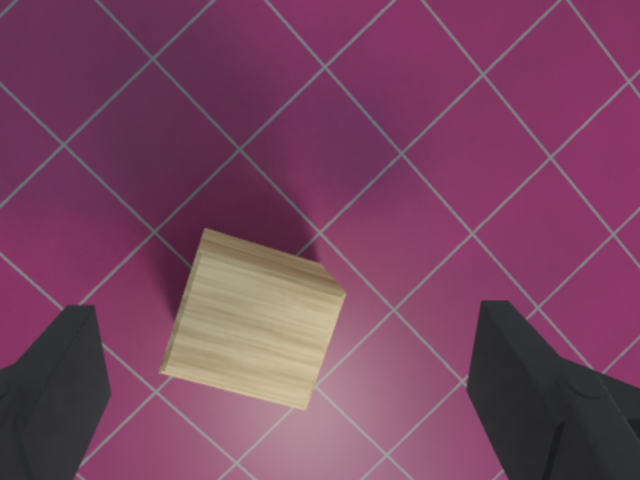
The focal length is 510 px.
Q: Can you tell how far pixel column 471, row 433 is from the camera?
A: 18.7 centimeters.
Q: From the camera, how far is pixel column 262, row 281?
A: 12.5 centimeters.
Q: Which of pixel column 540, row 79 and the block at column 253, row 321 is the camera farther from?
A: Pixel column 540, row 79.
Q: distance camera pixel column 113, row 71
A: 14.6 centimeters.
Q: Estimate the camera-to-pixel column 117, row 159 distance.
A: 15.0 centimeters.
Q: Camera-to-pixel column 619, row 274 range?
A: 18.8 centimeters.
